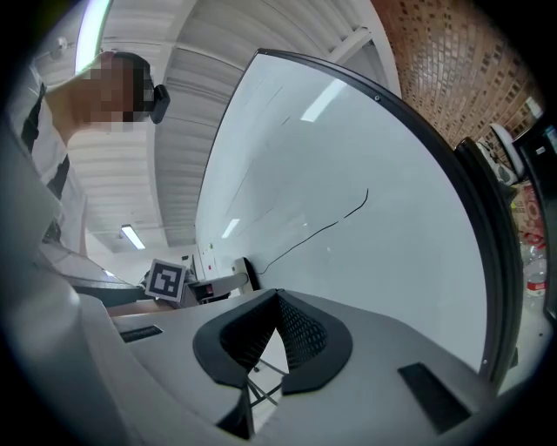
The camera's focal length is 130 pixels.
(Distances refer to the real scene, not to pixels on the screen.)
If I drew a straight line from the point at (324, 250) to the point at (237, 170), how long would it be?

12.3 in.

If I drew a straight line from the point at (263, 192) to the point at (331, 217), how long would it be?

6.0 in.

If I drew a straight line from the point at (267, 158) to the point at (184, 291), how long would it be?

11.4 in.

